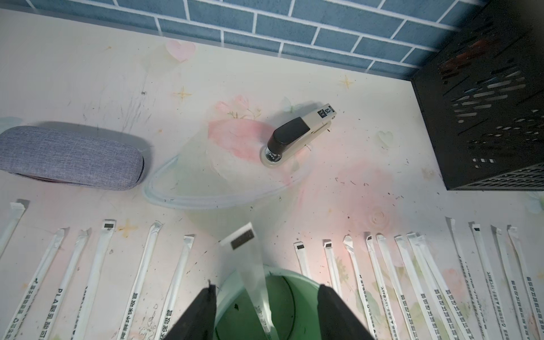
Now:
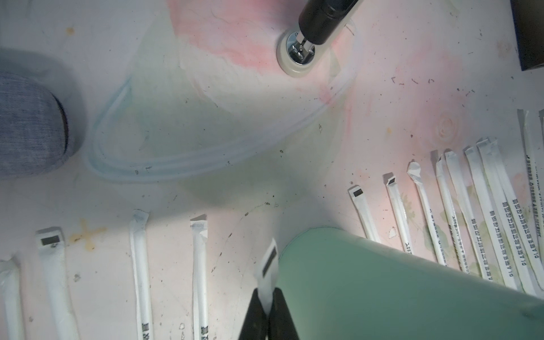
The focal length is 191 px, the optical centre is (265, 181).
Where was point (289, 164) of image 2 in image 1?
[254, 216]
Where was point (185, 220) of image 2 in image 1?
[181, 234]
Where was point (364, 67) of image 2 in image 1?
[315, 168]
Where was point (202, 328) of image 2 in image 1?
[168, 311]
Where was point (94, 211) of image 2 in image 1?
[136, 216]
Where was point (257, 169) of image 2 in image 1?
[233, 214]
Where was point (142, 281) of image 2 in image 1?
[144, 266]
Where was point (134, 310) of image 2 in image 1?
[132, 284]
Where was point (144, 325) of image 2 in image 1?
[134, 294]
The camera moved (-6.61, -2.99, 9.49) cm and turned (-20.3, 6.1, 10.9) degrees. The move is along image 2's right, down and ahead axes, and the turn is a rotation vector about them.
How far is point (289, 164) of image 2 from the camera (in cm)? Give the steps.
Match in image 1: (254, 216)
Lens distortion: small
Corrected for the turn = (254, 216) rotated by (20.3, -6.1, -10.9) degrees = (234, 151)
Disparity in x = 234 - 289 = -55 px
Pixels from centre = 234 - 265 = -31 px
Depth = (focal length · move right - pixels from centre · move ahead) / disparity = (191 · (-6.61) - (-31) · 9.49) / (-55) = (-1262.51 - (-294.19)) / (-55) = -968.32 / (-55) = 17.6 cm
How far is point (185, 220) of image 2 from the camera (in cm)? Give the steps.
Match in image 1: (181, 234)
Lens distortion: small
Corrected for the turn = (181, 234) rotated by (20.3, -6.1, -10.9) degrees = (166, 183)
Disparity in y = 183 - 220 = -37 px
Pixels from centre = 183 - 181 = 2 px
Depth = (focal length · move down - pixels from centre · move ahead) / disparity = (191 · (-2.99) - 2 · 9.49) / (-37) = (-571.09 - 18.98) / (-37) = -590.07 / (-37) = 15.9 cm
